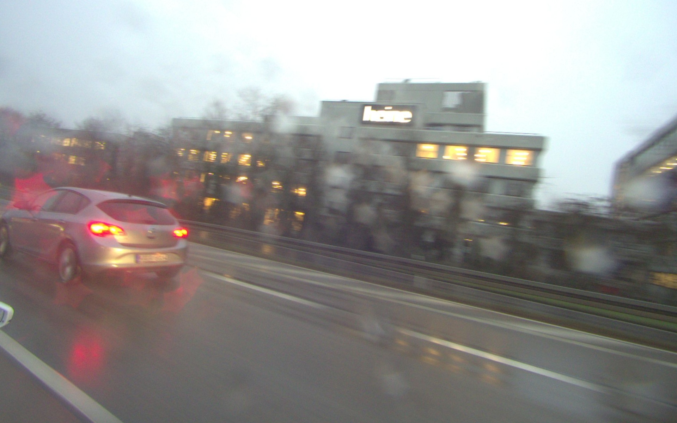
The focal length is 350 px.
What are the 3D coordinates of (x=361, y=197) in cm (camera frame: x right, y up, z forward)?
(202, 219, 3312)

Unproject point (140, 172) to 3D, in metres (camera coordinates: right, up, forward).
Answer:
(-23.52, 5.56, 41.09)

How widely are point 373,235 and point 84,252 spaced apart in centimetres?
2583

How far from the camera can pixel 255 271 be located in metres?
8.83

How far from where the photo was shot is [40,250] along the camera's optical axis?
18.9 ft

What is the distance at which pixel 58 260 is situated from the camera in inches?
215

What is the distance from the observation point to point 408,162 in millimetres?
39601

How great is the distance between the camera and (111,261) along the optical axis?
184 inches

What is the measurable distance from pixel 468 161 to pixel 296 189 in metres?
21.4

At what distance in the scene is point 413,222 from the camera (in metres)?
32.2

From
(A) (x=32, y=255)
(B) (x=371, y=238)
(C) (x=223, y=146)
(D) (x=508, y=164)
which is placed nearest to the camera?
(A) (x=32, y=255)

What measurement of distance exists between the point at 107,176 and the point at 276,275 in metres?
48.3

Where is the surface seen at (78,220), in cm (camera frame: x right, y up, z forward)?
(-392, 0, 520)

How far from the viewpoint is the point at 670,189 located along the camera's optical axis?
9.08 m

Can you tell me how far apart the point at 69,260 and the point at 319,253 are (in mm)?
6893

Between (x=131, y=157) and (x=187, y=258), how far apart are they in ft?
143

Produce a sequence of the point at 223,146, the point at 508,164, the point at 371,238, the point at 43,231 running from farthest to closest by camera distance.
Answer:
the point at 508,164 > the point at 223,146 > the point at 371,238 > the point at 43,231

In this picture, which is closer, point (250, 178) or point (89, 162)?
point (250, 178)

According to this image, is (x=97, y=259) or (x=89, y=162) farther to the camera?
(x=89, y=162)

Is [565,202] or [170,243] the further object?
[565,202]

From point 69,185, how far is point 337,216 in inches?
1551

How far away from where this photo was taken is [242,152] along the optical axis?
38.6 m

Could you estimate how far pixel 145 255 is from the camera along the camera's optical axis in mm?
4873
